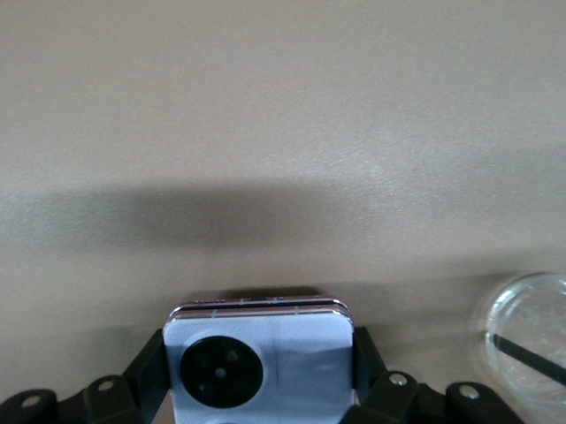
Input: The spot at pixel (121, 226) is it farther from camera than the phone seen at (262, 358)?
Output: Yes.
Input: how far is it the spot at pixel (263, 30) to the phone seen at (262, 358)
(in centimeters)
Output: 14.2 centimeters.
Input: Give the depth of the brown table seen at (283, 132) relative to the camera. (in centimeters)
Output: 15.8 centimeters.
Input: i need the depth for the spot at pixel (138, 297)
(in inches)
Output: 6.3 inches.
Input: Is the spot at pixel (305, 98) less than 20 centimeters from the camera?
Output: Yes.
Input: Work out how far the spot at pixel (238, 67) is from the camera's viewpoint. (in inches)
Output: 6.2 inches.
